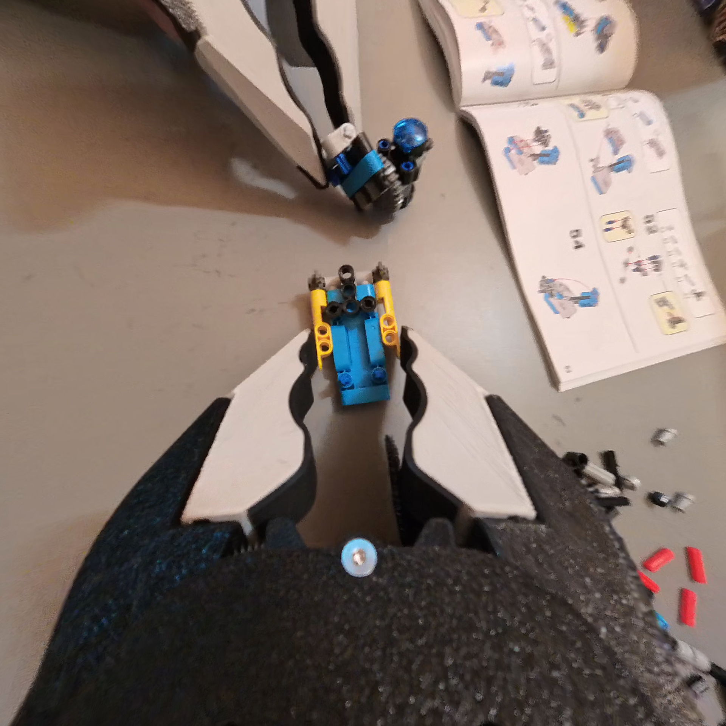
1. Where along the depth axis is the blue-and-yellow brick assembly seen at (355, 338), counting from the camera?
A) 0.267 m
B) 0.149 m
B) 0.149 m
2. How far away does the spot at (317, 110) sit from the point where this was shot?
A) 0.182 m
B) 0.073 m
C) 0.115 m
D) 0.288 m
A) 0.182 m
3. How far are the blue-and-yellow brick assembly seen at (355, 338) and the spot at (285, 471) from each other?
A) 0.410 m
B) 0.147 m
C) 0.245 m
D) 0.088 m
D) 0.088 m
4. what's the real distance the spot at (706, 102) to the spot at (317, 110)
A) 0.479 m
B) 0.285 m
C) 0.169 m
B) 0.285 m
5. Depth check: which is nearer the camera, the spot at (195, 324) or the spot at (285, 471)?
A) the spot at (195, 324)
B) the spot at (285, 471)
B) the spot at (285, 471)
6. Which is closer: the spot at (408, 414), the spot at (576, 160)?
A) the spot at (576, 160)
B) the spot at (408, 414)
B) the spot at (408, 414)
